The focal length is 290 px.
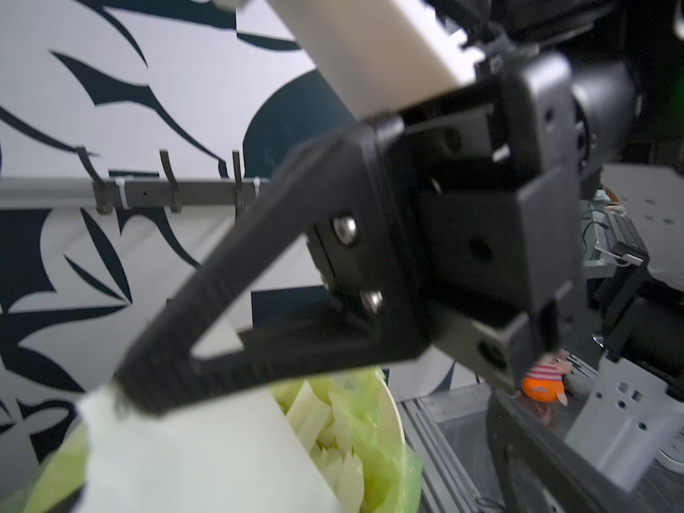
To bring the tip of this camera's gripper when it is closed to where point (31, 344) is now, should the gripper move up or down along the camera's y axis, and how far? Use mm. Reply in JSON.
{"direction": "down", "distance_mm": 67}

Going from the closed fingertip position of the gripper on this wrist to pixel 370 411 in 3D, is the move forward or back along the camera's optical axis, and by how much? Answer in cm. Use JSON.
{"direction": "forward", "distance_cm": 19.5}

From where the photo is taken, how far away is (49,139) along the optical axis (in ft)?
1.098

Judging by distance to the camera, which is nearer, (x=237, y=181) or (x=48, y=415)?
(x=237, y=181)

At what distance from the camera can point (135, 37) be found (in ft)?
1.065

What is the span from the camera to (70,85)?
323 mm

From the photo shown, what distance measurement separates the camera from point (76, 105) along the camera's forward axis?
0.331 metres

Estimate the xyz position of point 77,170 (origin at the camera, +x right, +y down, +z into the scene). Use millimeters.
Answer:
(-328, -101, 352)

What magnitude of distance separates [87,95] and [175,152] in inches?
4.02

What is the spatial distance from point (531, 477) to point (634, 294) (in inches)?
11.56

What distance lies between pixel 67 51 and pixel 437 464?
2.518 ft

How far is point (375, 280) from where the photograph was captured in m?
0.077

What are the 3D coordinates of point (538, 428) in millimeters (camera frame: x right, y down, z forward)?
(52, 42, 77)

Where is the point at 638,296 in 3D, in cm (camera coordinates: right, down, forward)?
(27.5, 3.4, 26.6)

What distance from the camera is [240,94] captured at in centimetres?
37.1

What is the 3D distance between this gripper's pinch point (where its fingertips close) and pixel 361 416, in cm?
23.1

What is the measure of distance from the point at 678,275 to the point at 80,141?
1.996 ft

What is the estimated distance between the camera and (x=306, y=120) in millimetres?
405

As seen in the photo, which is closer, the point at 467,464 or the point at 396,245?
the point at 396,245

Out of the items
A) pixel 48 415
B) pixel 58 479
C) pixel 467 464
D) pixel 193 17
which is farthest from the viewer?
pixel 467 464

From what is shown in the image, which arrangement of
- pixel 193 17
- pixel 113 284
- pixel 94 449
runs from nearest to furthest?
pixel 94 449 → pixel 193 17 → pixel 113 284

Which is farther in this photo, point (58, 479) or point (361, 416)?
point (361, 416)

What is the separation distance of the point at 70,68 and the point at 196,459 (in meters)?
0.439

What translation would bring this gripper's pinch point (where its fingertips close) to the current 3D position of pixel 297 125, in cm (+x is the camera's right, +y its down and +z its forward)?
(-6.3, -22.3, 30.6)

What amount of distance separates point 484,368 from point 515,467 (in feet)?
0.109

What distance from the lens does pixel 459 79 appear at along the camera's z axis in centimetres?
6.5

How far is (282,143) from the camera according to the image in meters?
0.406
